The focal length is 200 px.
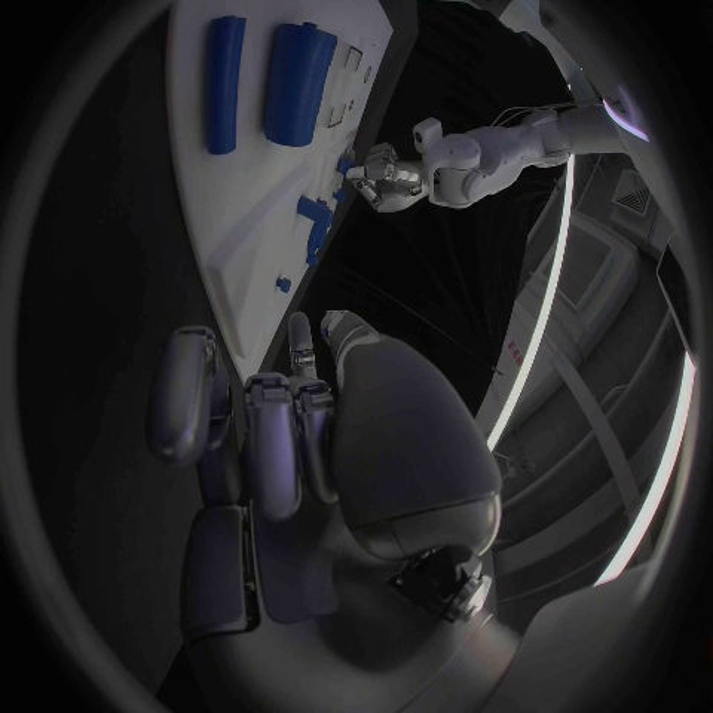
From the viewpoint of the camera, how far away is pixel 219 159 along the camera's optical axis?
0.07 metres

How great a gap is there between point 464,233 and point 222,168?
1027mm

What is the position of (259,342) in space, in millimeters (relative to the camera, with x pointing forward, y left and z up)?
(246, 118, 14)

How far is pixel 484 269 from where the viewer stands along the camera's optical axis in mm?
887

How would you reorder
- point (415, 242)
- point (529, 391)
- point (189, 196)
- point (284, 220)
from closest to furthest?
point (189, 196), point (284, 220), point (415, 242), point (529, 391)

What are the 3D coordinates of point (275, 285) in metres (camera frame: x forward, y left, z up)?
(0.207, 0.082, 0.061)

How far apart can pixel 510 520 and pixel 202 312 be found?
2.95 metres

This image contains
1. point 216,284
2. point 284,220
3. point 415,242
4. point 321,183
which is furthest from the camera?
point 415,242

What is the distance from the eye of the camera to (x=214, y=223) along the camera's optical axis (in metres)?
0.09

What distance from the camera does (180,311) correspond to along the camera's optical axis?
9.8 cm

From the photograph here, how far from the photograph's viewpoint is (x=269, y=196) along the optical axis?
0.13 meters

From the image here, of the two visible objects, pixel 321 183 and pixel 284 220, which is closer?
pixel 284 220

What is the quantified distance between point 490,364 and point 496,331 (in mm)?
173

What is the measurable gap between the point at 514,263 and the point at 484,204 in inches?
16.01

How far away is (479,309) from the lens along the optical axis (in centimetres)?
94.6

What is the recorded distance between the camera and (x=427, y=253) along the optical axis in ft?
2.62

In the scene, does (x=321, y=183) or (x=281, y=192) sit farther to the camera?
(x=321, y=183)

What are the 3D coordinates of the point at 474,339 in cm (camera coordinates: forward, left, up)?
(99.1, -69.2, 7.3)

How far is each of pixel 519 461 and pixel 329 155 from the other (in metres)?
2.90

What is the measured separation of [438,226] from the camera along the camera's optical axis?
77.5cm

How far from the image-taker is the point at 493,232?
83.7 centimetres

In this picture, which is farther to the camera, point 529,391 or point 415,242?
point 529,391

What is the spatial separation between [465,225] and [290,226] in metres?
0.95
